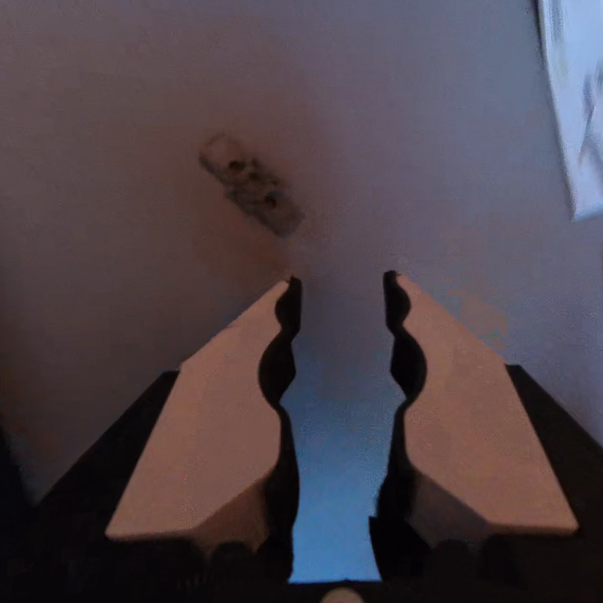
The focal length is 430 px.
Can you tell me whether pixel (145,158) or pixel (341,67) is closer to the camera?
Pixel (145,158) is in front.
Can you tell me whether pixel (375,304) or pixel (116,224) is closer to the camera?
Pixel (116,224) is in front.
Between pixel (375,304) and pixel (145,158), what's the distance? Measure in inches. No need to be exact.
My estimate is 4 inches.
How far from the camera would you say pixel (350,507) is? Measure in inches. No need to be exact.
That's 6 inches.
pixel (307,131) further than 2.7 inches from cam
Write 1 for yes and 0 for no.
1
